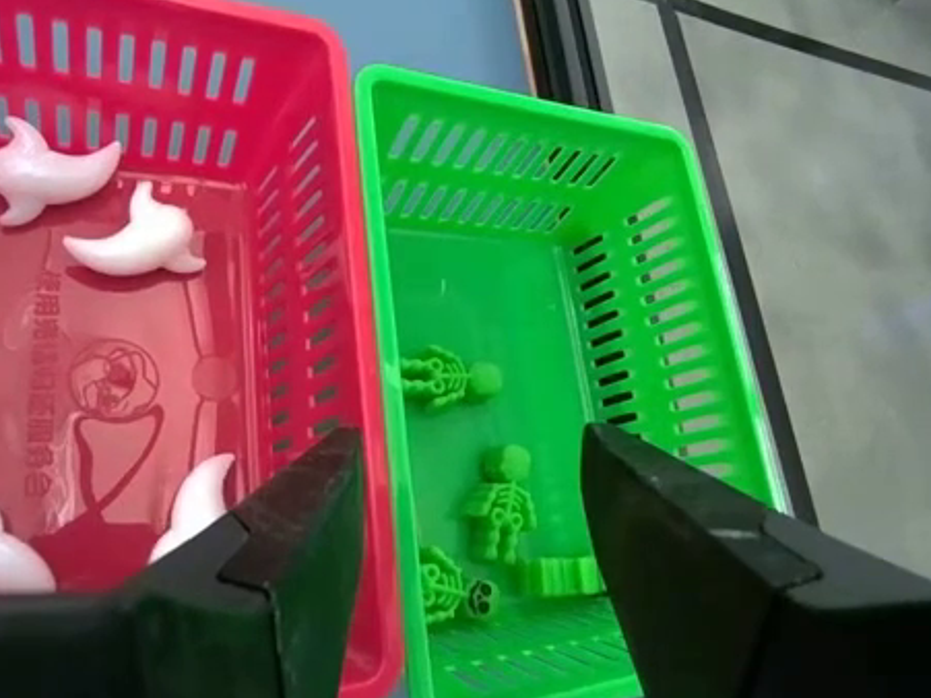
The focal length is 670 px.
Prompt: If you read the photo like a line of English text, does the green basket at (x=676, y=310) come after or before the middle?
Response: after

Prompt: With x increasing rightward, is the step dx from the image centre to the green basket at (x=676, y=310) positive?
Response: yes

